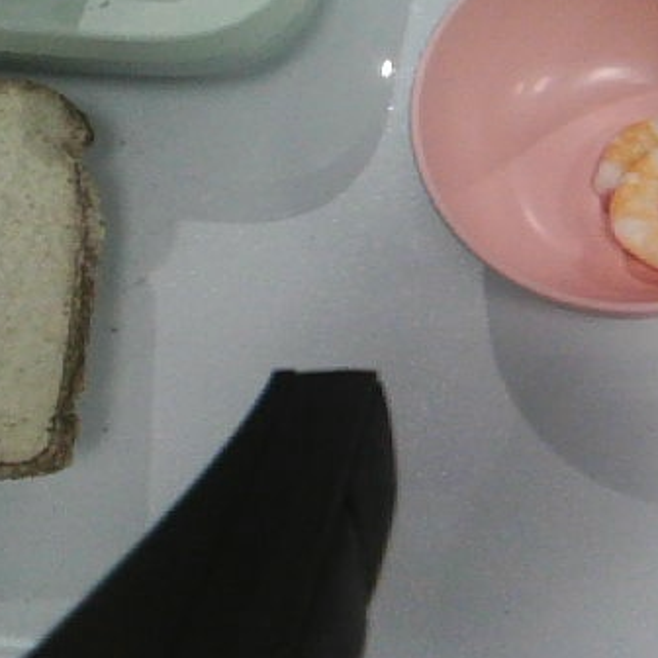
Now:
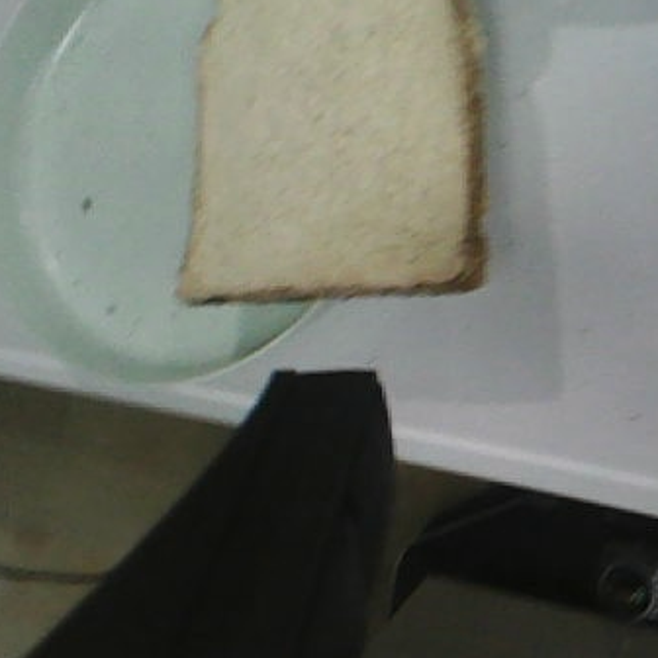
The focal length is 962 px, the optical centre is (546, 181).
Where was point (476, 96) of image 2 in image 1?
[88, 280]
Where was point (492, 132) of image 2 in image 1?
[108, 316]
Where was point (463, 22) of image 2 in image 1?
[84, 210]
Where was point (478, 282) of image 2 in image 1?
[63, 462]
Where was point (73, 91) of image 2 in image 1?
out of view
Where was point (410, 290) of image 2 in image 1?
out of view
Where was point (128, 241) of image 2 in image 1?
out of view
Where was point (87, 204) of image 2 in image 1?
out of view
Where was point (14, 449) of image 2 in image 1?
out of view
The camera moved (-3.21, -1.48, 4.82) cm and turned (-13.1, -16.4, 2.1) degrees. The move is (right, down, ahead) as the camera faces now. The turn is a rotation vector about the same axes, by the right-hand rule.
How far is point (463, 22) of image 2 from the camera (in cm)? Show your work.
Same point in image 1: (84, 210)
Lens distortion: small
Corrected for the turn = (84, 210) rotated by (13.1, 16.4, -2.1) degrees = (383, 4)
Disparity in x = 383 - 463 = -80 px
Pixels from centre = 383 - 546 = -163 px
Depth = (focal length * move right - pixels from centre * move ahead) / disparity = (962 * (-3.21) - (-163) * 4.82) / (-80) = (-3088.02 - (-785.66)) / (-80) = -2302.36 / (-80) = 28.8 cm
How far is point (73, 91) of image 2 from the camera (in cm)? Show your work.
Same point in image 1: out of view, so can't triangulate
Estimated depth ≈ 38.4 cm
